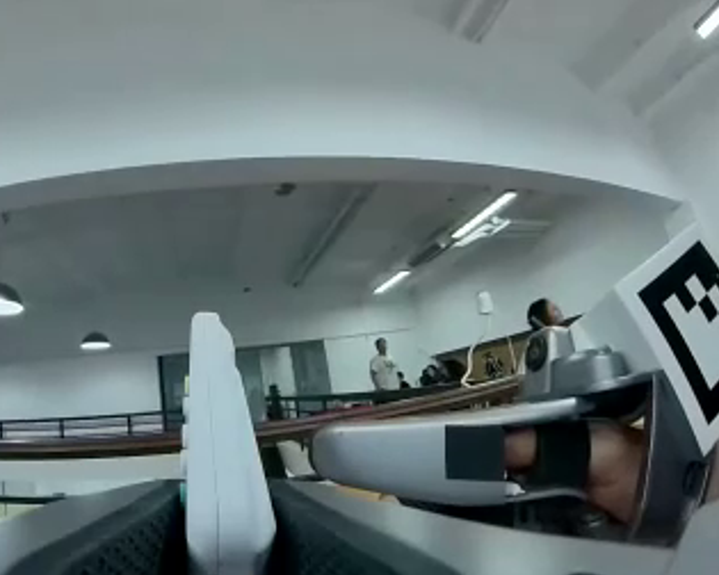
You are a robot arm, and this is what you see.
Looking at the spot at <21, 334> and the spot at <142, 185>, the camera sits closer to the spot at <142, 185>.
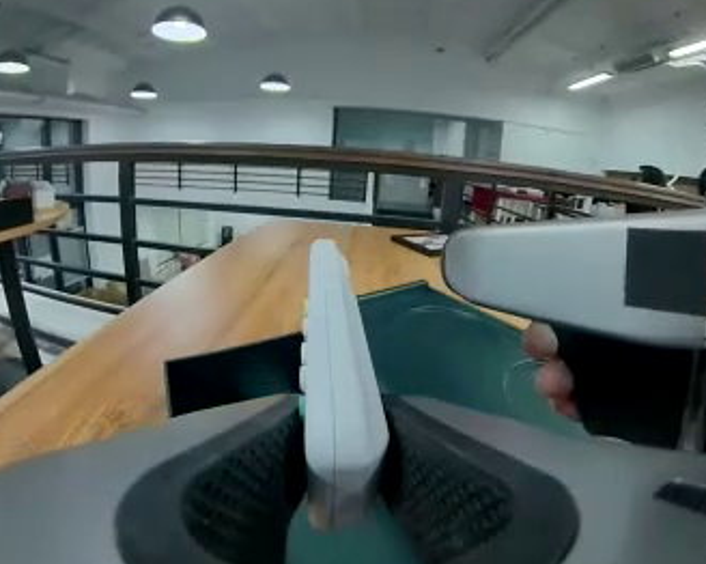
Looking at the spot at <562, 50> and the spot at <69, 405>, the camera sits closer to the spot at <69, 405>.
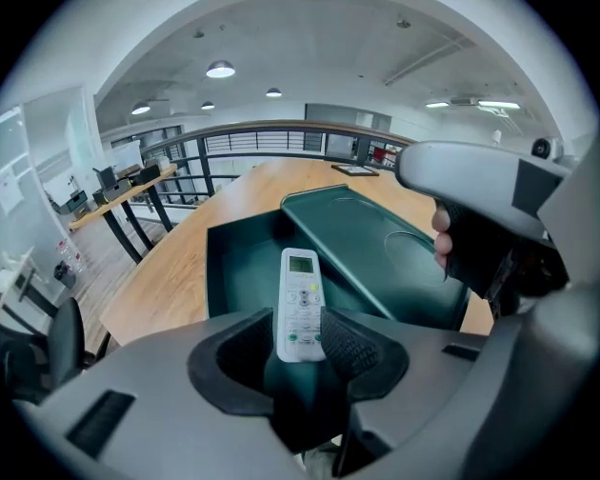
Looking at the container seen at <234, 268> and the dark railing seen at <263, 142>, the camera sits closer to the container.
